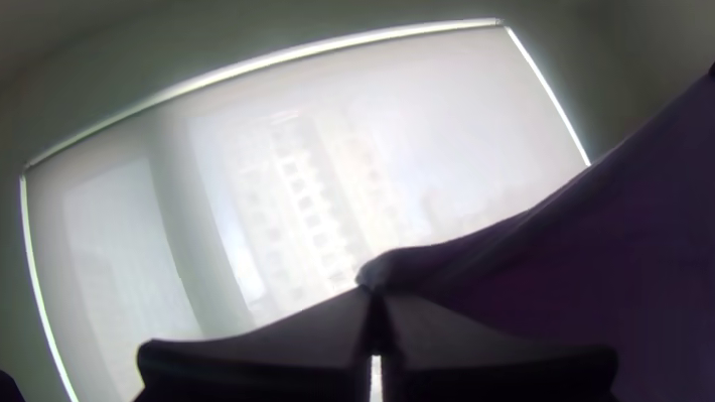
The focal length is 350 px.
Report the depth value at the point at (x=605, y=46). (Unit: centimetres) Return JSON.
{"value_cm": 122.1}
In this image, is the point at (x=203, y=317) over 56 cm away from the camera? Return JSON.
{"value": true}
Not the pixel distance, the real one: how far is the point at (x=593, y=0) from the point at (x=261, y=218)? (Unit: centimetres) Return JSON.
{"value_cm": 165.9}
